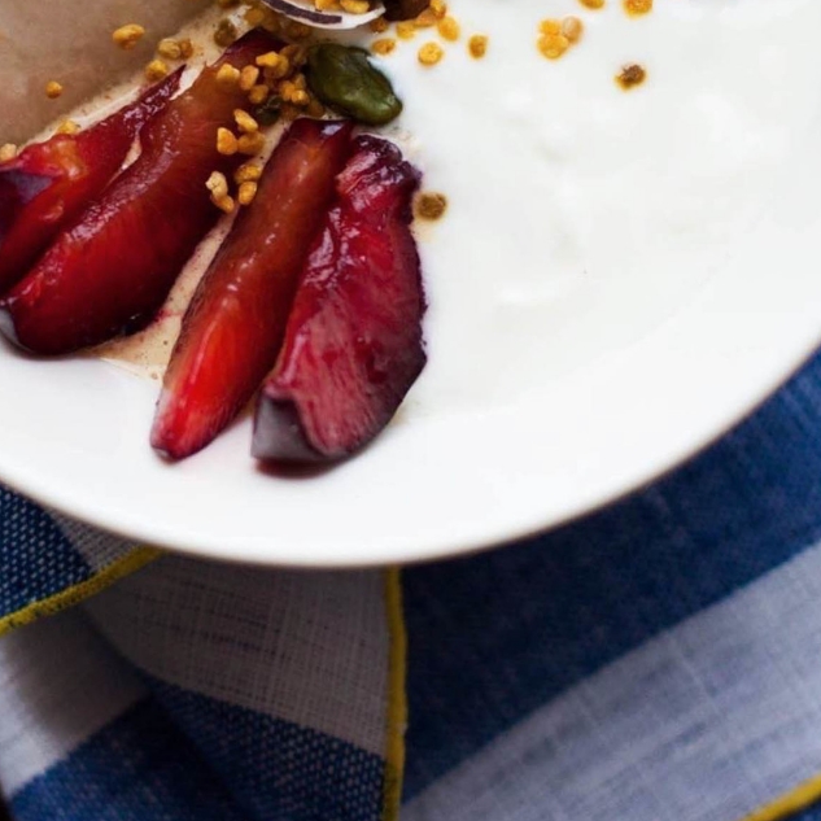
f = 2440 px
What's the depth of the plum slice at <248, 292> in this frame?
32.1 cm.

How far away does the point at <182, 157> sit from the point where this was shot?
32.6 cm.

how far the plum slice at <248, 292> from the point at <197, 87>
2.9 cm.

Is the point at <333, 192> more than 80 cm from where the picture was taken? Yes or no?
No.

